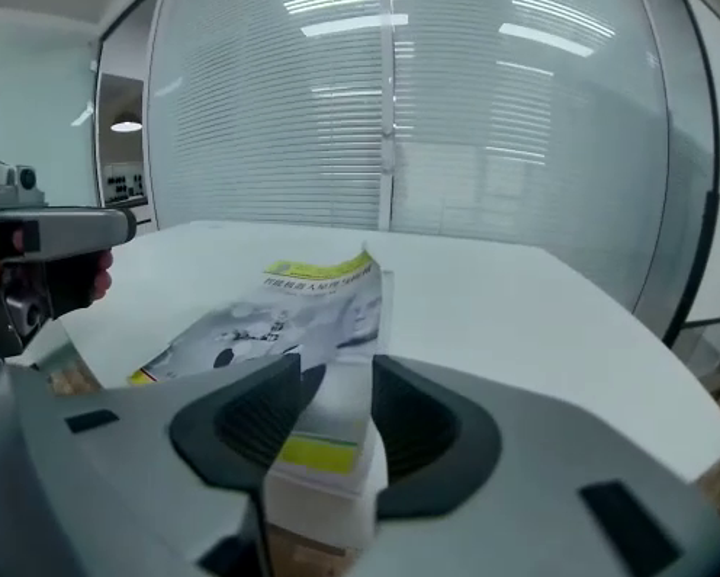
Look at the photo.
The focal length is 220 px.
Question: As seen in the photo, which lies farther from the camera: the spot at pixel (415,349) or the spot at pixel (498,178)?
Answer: Probably the spot at pixel (498,178).

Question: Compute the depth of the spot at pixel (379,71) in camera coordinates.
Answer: Roughly 0.415m.

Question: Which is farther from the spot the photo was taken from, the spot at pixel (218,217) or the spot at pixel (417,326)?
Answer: That would be the spot at pixel (218,217).

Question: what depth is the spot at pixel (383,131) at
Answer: I'd estimate 0.488m.

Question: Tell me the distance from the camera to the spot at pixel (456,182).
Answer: Its depth is about 0.527m.

